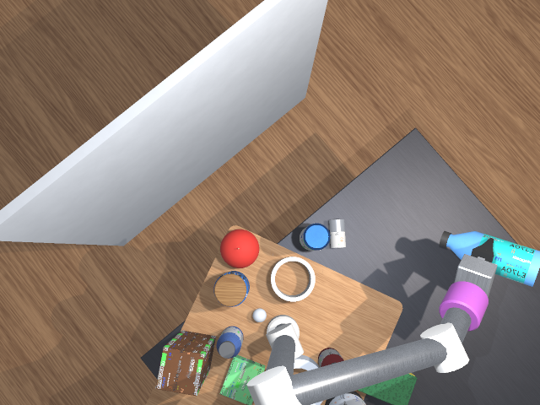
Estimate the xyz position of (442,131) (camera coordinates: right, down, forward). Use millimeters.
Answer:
(606, -250, 1757)

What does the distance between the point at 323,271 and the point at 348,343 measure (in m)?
0.164

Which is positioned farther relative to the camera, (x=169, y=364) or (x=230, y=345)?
(x=230, y=345)

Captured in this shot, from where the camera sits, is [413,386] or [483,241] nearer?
[483,241]

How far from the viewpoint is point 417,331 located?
1.088 meters

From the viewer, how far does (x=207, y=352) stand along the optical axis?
938 mm

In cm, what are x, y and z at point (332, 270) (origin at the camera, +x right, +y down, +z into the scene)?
(13.6, 14.9, 110.1)

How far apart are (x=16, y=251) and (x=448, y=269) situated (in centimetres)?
140.3

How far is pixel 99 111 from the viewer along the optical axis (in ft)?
5.783

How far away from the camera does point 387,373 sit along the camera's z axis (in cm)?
68.8

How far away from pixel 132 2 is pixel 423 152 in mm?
1235

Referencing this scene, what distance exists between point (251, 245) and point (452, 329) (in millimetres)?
433

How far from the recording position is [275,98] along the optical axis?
58.21 inches

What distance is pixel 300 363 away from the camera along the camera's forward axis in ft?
3.394

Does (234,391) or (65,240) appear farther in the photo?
(65,240)

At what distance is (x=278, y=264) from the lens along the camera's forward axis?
1.054 m

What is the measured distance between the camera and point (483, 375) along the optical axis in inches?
42.50

